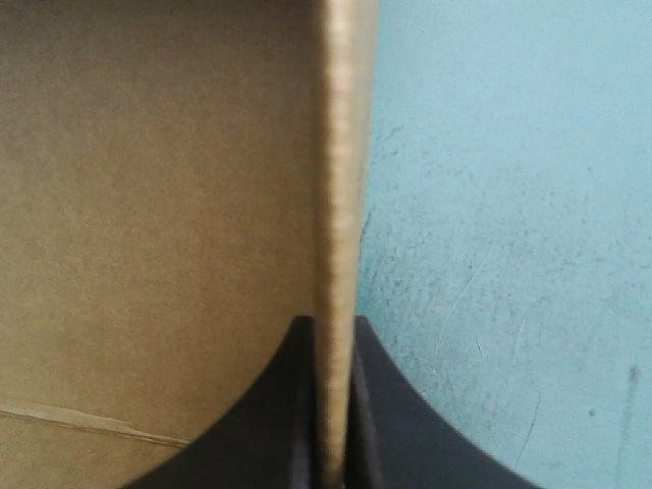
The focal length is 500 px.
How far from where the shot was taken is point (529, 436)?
31.7 centimetres

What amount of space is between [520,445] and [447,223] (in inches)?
5.93

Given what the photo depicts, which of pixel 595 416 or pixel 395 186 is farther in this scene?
pixel 395 186

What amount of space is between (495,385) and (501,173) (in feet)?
0.50

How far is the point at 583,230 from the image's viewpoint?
14.08 inches

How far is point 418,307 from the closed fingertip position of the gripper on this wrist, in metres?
0.24

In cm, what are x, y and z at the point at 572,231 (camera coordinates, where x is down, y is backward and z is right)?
(0.8, -35.8, 17.5)

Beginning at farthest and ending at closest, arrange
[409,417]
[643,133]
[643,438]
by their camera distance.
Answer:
[643,133] > [643,438] > [409,417]

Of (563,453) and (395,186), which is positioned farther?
(395,186)

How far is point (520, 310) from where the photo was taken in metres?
0.34

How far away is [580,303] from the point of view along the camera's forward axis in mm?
341

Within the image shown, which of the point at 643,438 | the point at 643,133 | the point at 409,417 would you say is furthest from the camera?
the point at 643,133

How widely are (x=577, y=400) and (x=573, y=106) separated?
0.22 meters

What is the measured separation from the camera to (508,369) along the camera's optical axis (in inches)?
13.03

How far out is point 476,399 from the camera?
0.33m

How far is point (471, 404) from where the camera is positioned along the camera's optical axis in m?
0.33

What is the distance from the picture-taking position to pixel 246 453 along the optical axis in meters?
0.07

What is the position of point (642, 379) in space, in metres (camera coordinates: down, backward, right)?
(0.100, -0.321, 0.201)

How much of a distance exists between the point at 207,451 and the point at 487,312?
12.05 inches

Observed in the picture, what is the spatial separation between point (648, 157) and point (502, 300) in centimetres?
15.5

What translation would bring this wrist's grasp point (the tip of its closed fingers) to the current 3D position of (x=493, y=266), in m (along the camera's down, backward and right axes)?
(0.000, -0.232, 0.117)

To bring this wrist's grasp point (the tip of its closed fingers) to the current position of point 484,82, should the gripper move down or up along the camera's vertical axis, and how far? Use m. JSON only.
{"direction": "up", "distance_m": 0.144}

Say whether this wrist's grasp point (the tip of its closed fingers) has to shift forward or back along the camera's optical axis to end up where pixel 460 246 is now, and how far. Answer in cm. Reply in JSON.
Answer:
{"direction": "forward", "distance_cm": 23.9}

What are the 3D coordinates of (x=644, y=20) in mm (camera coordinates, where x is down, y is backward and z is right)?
(-164, -415, 262)

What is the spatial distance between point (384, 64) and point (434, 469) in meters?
0.39

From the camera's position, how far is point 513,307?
1.128 feet

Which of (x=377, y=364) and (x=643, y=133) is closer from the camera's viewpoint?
(x=377, y=364)
